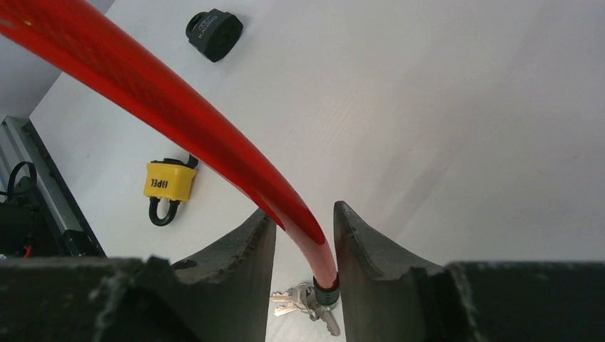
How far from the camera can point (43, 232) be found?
15.22 inches

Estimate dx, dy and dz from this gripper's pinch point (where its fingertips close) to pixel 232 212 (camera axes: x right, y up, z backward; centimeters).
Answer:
(-6.6, -2.0, -13.6)

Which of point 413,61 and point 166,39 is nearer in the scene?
point 413,61

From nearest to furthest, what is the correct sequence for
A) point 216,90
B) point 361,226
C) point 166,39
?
point 361,226 < point 216,90 < point 166,39

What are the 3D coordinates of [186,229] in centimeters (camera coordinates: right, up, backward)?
(-11.7, -5.8, -30.3)

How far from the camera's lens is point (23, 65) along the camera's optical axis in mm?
553

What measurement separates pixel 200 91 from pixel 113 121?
153 millimetres

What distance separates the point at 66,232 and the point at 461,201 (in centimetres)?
43.7

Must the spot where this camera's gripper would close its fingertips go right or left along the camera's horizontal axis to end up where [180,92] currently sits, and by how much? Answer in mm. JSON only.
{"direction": "left", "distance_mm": 25}

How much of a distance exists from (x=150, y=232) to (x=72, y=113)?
296 millimetres

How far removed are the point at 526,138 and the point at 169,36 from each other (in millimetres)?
438

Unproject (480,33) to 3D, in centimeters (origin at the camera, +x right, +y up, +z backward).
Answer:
(13.9, 10.9, -24.0)

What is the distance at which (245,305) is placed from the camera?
8.3cm

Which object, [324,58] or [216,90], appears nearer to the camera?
[324,58]

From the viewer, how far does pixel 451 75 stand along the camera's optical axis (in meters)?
0.239

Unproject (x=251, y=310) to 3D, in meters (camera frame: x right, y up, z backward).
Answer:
(-0.016, -0.041, -0.090)

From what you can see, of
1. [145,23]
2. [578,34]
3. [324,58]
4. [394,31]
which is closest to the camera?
[578,34]

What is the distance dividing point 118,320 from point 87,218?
0.425 m

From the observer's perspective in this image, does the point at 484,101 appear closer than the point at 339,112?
Yes

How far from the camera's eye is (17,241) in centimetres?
37.5

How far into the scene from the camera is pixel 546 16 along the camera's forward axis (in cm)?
22.4

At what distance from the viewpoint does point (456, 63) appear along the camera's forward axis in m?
0.241

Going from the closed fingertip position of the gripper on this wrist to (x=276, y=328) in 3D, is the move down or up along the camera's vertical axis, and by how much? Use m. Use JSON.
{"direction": "down", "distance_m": 0.103}

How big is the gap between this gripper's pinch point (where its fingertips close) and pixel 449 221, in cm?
11.6

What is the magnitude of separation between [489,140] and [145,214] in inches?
13.13

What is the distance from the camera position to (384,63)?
0.269 metres

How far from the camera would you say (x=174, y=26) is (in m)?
0.429
